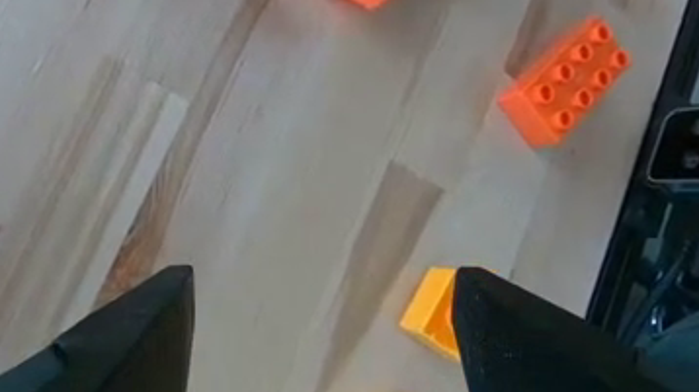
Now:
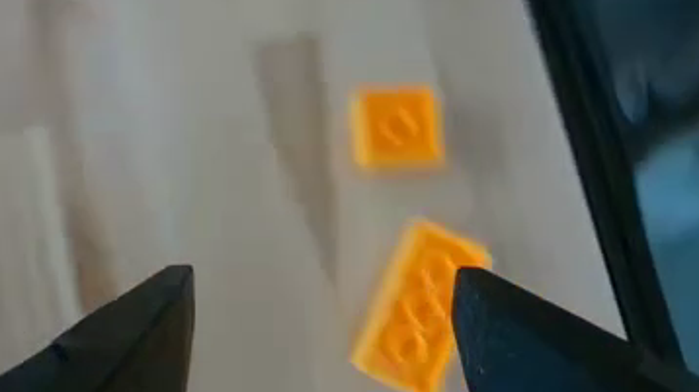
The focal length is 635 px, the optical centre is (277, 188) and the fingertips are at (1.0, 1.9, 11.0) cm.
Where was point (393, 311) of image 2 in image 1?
out of view
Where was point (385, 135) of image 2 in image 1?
[445, 319]
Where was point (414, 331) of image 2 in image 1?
out of view
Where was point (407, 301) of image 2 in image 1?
out of view
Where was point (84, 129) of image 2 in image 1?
[216, 131]
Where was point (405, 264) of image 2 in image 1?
out of view
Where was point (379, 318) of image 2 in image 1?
out of view
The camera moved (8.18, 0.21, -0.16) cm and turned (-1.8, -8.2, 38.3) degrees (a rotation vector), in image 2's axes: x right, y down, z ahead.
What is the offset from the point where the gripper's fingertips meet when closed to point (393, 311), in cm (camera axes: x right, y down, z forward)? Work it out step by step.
Match in image 1: out of view, so can't triangulate
Depth by eye ≈ 25.1 cm
Right of the camera = (x - centre x) · depth / focal length = (393 - 277) · 25.1 / 635 = 4.6 cm
Down from the camera = (y - centre y) · depth / focal length = (311 - 188) · 25.1 / 635 = 4.9 cm
Offset = (right, down, depth) - fingertips = (4.6, 4.9, 25.1) - (1.0, 1.9, 11.0) = (3.6, 3.0, 14.1) cm
Between the fingers? no
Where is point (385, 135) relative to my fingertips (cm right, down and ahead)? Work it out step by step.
Match in image 1: (445, 319)
Lens distortion: small
With the camera's turn undone = (445, 319) rotated by (1.8, 8.2, -38.3) degrees = (582, 137)
Disparity in x = 582 - 385 = 197 px
Pixels from centre = 582 - 277 = 305 px
Depth = (focal length · move right - pixels from centre · move ahead) / disparity = (635 · 8.18 - 305 · (-0.16)) / 197 = (5194.3 - (-48.8)) / 197 = 5243.1 / 197 = 26.6 cm
Right of the camera = (x - centre x) · depth / focal length = (385 - 277) · 26.6 / 635 = 4.5 cm
Down from the camera = (y - centre y) · depth / focal length = (135 - 188) · 26.6 / 635 = -2.2 cm
Offset = (right, down, depth) - fingertips = (4.5, -2.2, 26.6) - (1.0, 1.9, 11.0) = (3.5, -4.1, 15.6) cm
Between the fingers? no
